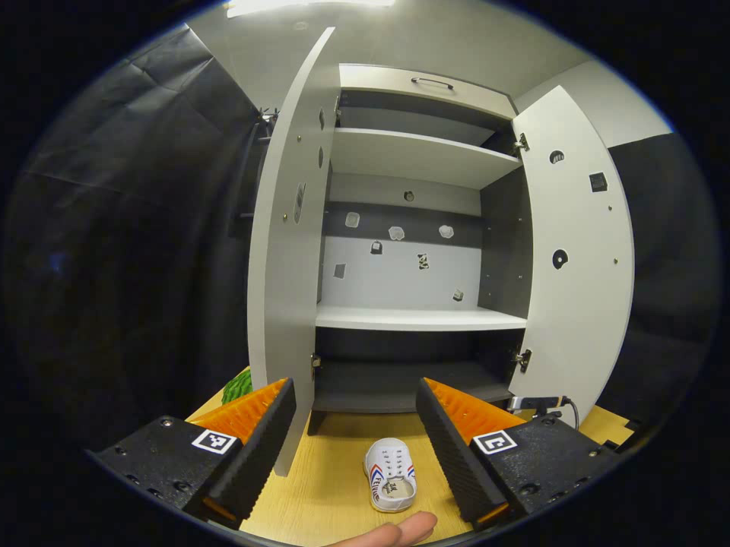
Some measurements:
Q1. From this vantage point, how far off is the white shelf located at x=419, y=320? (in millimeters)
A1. 463 millimeters

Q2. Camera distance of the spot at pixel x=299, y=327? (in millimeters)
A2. 288 millimeters

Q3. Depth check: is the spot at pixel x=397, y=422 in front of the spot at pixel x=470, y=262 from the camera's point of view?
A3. yep

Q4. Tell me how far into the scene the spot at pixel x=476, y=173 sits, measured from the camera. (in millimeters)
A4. 582 millimeters

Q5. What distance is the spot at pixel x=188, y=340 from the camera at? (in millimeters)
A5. 604 millimeters

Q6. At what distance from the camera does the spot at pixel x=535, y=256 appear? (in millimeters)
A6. 423 millimeters

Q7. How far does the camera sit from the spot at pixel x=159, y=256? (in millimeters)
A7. 469 millimeters

